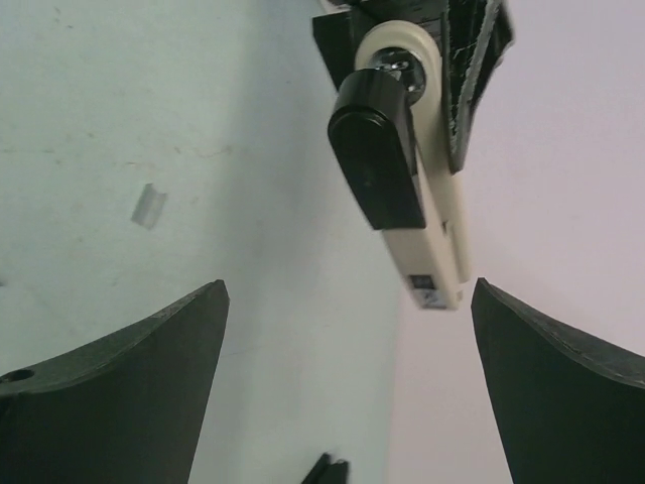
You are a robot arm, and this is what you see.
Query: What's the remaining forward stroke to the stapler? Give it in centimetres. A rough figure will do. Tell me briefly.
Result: 9 cm forward.
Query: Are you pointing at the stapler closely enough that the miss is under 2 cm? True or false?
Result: False.
